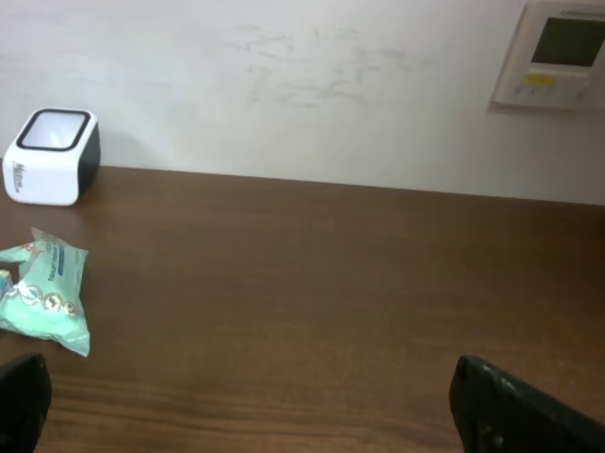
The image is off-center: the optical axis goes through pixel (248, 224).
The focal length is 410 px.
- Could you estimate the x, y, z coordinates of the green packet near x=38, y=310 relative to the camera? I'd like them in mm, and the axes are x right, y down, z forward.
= (-153, 62, 297)
